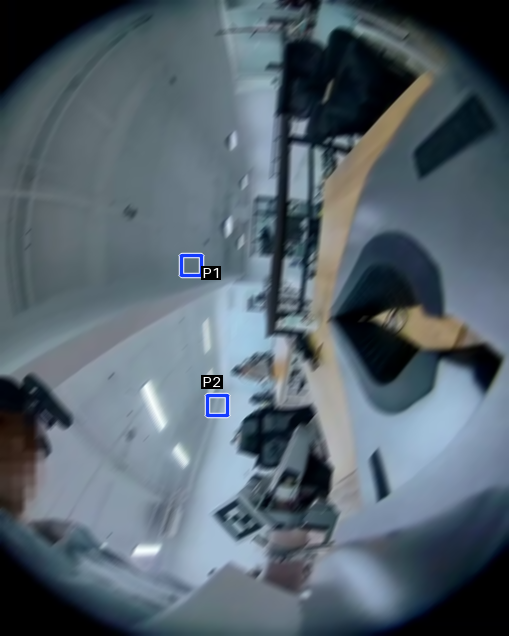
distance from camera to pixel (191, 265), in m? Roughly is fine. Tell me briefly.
4.2 meters from the camera.
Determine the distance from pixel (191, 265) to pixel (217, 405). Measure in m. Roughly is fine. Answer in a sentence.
I'd say 5.7 meters.
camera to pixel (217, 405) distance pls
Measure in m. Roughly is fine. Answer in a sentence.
I'd say 5.9 meters.
